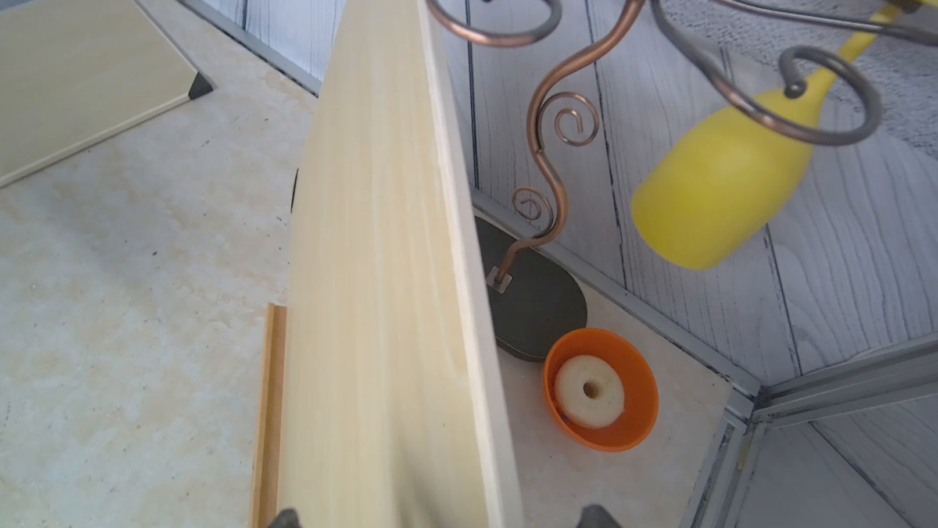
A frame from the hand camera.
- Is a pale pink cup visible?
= no
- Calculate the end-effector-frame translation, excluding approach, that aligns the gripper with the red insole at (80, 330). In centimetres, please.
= no red insole in this image
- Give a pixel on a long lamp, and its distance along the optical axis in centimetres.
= not in the image
